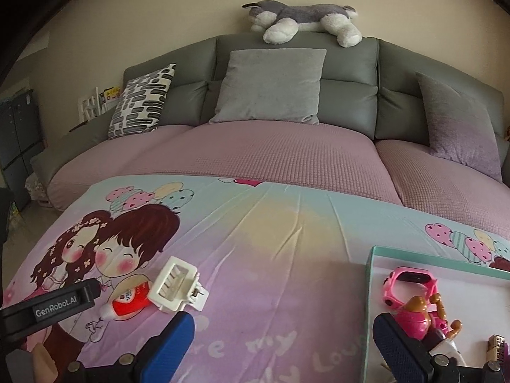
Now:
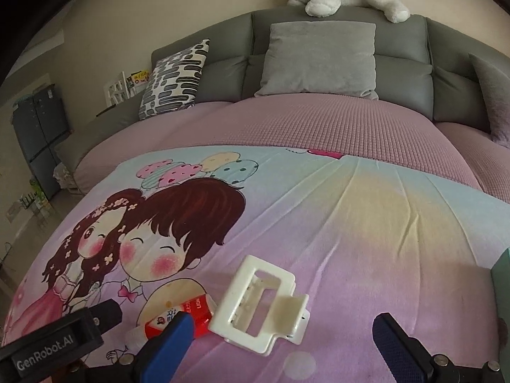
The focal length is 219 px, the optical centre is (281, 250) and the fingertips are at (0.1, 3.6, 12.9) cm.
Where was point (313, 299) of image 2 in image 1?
[211, 284]
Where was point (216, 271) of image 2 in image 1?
[156, 268]
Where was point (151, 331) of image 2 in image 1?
[116, 304]
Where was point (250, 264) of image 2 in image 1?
[171, 261]
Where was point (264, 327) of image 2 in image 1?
[176, 296]
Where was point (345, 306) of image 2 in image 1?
[231, 288]
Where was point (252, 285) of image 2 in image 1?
[176, 276]
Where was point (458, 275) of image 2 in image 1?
[326, 269]
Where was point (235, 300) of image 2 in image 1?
[161, 281]
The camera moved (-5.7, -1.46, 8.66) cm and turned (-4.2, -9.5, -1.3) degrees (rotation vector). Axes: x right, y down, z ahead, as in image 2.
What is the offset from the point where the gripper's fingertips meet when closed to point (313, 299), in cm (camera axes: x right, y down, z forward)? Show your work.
Match in image 1: (211, 284)
Lens distortion: too large to triangulate
Depth by eye ≈ 13.9 cm
Right of the camera = (x - centre x) · depth / focal length = (313 - 281) · 13.9 / 219 = 2.0 cm
Down from the camera = (y - centre y) · depth / focal length = (299 - 250) · 13.9 / 219 = 3.1 cm
From the fingertips = (right, down, depth) - fingertips = (2.0, 3.1, 13.9) - (0.1, 3.6, 12.9) = (1.9, -0.5, 1.0) cm
Is that point where the fingertips would close? maybe
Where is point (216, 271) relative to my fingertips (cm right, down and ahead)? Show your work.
Match in image 1: (156, 268)
Lens distortion: too large to triangulate
Depth by eye ≈ 16.0 cm
Right of the camera ≈ -5.0 cm
Down from the camera ≈ 1.6 cm
From the fingertips = (right, down, depth) - fingertips = (-5.0, 1.6, 16.0) - (0.1, 3.6, 12.9) = (-5.1, -2.0, 3.1) cm
Is that point where the fingertips would close? no
